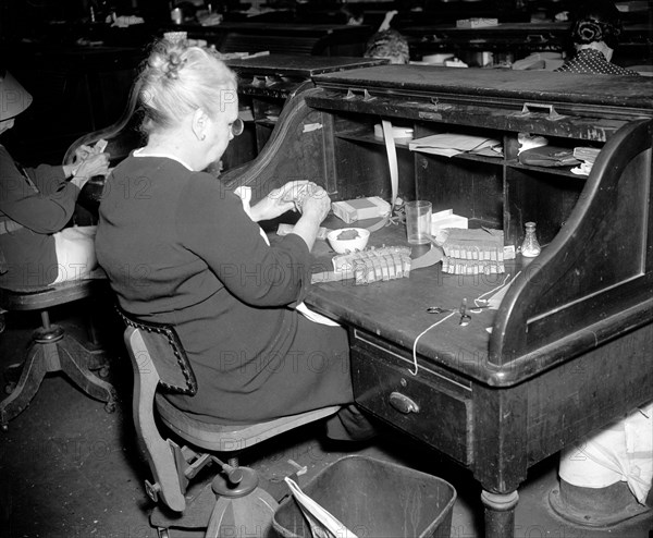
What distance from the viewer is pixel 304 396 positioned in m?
2.24

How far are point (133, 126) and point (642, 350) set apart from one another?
2808 mm

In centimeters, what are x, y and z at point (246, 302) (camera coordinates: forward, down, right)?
(207, 9, -21)

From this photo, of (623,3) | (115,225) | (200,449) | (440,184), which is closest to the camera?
(115,225)

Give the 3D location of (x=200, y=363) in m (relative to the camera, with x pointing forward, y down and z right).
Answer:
(2.12, 0.25, -0.33)

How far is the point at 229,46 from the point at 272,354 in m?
3.52

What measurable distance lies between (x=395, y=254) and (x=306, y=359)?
0.40 meters

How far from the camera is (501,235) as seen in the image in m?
2.52

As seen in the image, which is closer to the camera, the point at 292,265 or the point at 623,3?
the point at 292,265

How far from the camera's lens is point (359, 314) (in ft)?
6.77

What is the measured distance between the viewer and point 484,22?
19.5 feet

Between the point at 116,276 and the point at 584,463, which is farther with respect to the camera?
the point at 584,463

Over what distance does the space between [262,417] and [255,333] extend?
239 mm

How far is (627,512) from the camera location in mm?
2639

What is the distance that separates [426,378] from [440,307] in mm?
204

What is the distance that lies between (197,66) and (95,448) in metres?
1.95

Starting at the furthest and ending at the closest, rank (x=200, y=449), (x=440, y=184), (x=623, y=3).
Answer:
(x=623, y=3)
(x=440, y=184)
(x=200, y=449)

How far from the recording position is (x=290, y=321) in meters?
2.26

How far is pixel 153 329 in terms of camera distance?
2014 mm

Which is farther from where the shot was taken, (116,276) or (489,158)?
(489,158)

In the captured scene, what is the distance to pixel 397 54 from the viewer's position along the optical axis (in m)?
4.24

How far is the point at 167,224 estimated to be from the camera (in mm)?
1931

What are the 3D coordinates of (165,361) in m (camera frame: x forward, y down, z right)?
(2.08, 0.24, -0.42)
